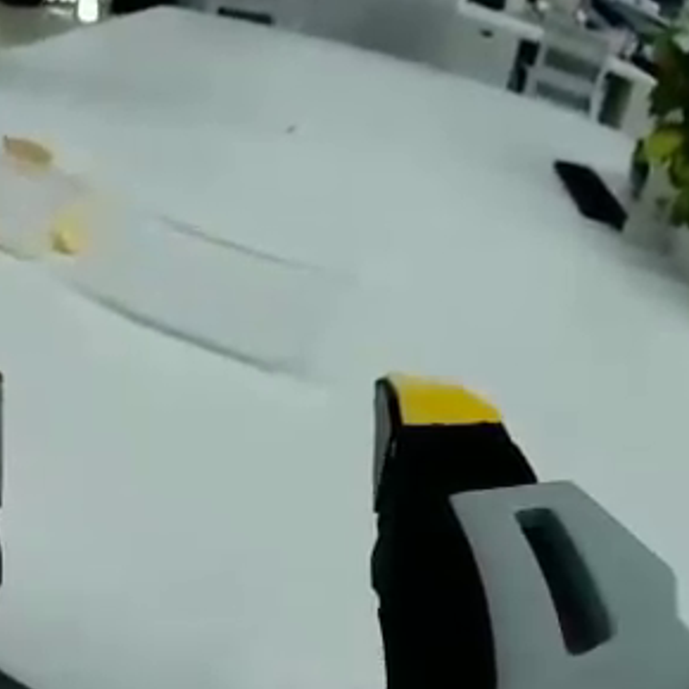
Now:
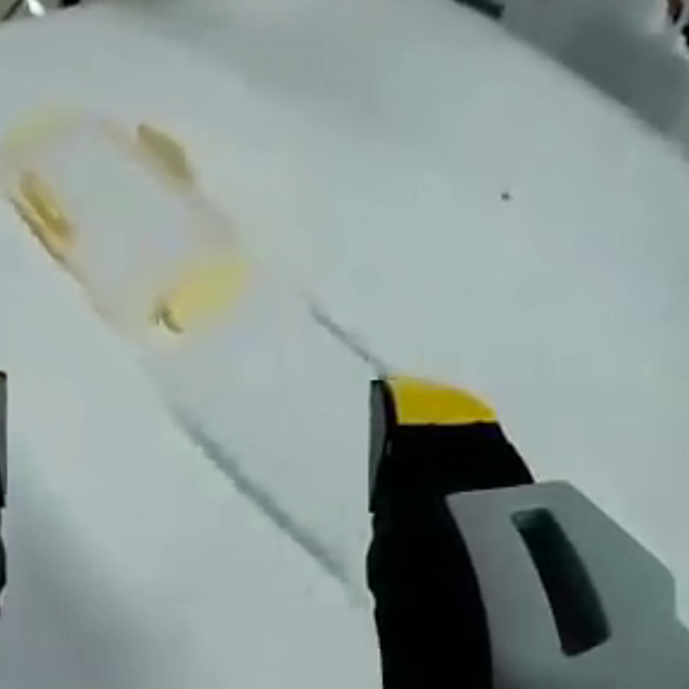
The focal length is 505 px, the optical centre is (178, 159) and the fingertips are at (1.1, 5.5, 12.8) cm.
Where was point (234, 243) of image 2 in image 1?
[94, 196]
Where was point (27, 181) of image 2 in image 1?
out of view
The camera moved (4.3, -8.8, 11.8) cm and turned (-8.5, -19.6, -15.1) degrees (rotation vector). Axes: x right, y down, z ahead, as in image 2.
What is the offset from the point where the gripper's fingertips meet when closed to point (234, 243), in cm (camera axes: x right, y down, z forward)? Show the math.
In image 1: (94, 196)
Lens distortion: small
Without the rotation = (94, 196) rotated by (8.5, 19.6, 15.1) degrees = (270, 121)
Shift in y = 121 − 243 = -122 px
Pixels from centre = 121 − 159 = -38 px
Depth = (focal length × move down − pixels from centre × move ahead) ÷ shift = (505 × (-8.8) − (-38) × 11.8) ÷ (-122) = (-4444 − (-448.4)) ÷ (-122) = -3995.6 ÷ (-122) = 32.8 cm
Right of the camera = (x − centre x) × depth ÷ focal length = (234 − 178) × 32.8 ÷ 505 = 3.6 cm
Down from the camera = (y − centre y) × depth ÷ focal length = (243 − 159) × 32.8 ÷ 505 = 5.5 cm
From the fingertips = (right, down, depth) − fingertips = (3.6, 5.5, 32.8) − (1.1, 5.5, 12.8) = (2.5, 0.0, 20.0) cm
Between the fingers? no
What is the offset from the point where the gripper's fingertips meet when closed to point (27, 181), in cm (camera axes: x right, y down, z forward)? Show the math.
In image 1: out of view, so can't triangulate
Estimated depth ≈ 30.9 cm
Right of the camera ≈ -9.6 cm
Down from the camera ≈ 1.4 cm
From the fingertips = (right, down, depth) − fingertips = (-9.6, 1.4, 30.9) − (1.1, 5.5, 12.8) = (-10.7, -4.1, 18.1) cm
Between the fingers? no
